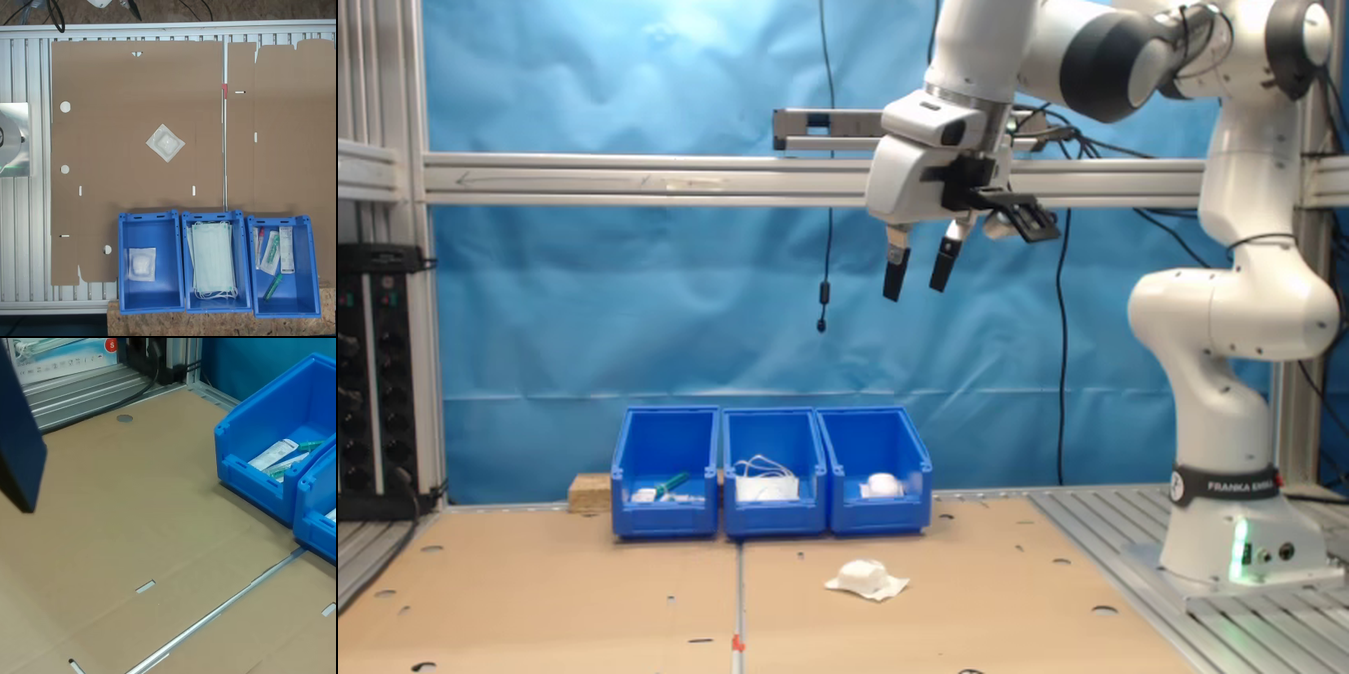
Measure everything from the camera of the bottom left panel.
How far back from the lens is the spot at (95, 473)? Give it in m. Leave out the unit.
0.803

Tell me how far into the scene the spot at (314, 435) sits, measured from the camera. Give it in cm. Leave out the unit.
84.9

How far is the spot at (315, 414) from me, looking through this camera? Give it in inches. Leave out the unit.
33.5

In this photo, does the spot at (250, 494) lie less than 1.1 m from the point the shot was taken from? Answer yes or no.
yes

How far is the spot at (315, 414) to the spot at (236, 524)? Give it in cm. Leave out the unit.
27.6

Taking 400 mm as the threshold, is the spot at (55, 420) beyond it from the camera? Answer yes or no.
yes

